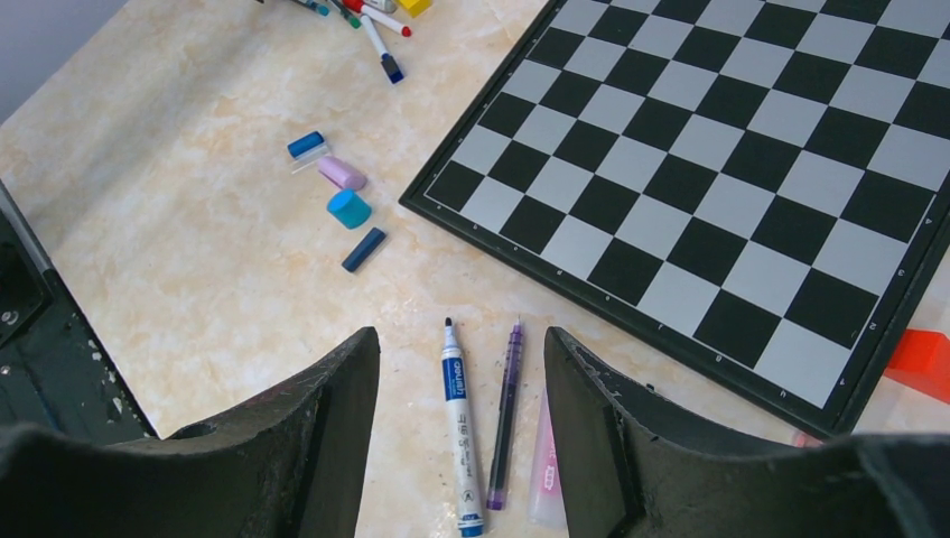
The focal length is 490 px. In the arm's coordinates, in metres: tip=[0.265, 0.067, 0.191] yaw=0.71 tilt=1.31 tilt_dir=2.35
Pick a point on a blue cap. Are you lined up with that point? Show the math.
Blue cap: pixel (347, 207)
Spot straight below the gripper: (539, 415)
Gap right in the image ≈ -0.141 m
Gap up in the image ≈ 0.164 m
Image right, in the arm's axes = (cos(yaw), sin(yaw)) = (cos(0.71), sin(0.71)) = (0.758, 0.652)
Image up, in the arm's axes = (-sin(yaw), cos(yaw)) = (-0.652, 0.758)
Move = gap right × image right + gap up × image up = -0.141 × (0.758, 0.652) + 0.164 × (-0.652, 0.758) = (-0.214, 0.032) m
New position = tip + move = (0.265, 0.067) + (-0.214, 0.032) = (0.051, 0.099) m
Distance to move = √((-0.214)² + 0.032²) = 0.216 m
Lined up (within 0.02 m)? 0.216 ≥ 0.02, so no
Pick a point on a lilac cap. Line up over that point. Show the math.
Lilac cap: pixel (337, 170)
Spot straight below the gripper: (539, 415)
Gap right in the image ≈ -0.157 m
Gap up in the image ≈ 0.205 m
Image right, in the arm's axes = (cos(yaw), sin(yaw)) = (cos(0.71), sin(0.71)) = (0.758, 0.652)
Image up, in the arm's axes = (-sin(yaw), cos(yaw)) = (-0.652, 0.758)
Move = gap right × image right + gap up × image up = -0.157 × (0.758, 0.652) + 0.205 × (-0.652, 0.758) = (-0.253, 0.053) m
New position = tip + move = (0.265, 0.067) + (-0.253, 0.053) = (0.012, 0.120) m
Distance to move = √((-0.253)² + 0.053²) = 0.258 m
Lined up already (within 0.02 m)? 0.258 ≥ 0.02, so no
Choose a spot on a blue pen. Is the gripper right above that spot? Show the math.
Blue pen: pixel (453, 369)
Spot straight below the gripper: (539, 415)
Gap right in the image ≈ -0.056 m
Gap up in the image ≈ 0.033 m
Image right, in the arm's axes = (cos(yaw), sin(yaw)) = (cos(0.71), sin(0.71)) = (0.758, 0.652)
Image up, in the arm's axes = (-sin(yaw), cos(yaw)) = (-0.652, 0.758)
Move = gap right × image right + gap up × image up = -0.056 × (0.758, 0.652) + 0.033 × (-0.652, 0.758) = (-0.064, -0.011) m
New position = tip + move = (0.265, 0.067) + (-0.064, -0.011) = (0.201, 0.056) m
Distance to move = √((-0.064)² + (-0.011)²) = 0.065 m
Lined up (within 0.02 m)? 0.065 ≥ 0.02, so no
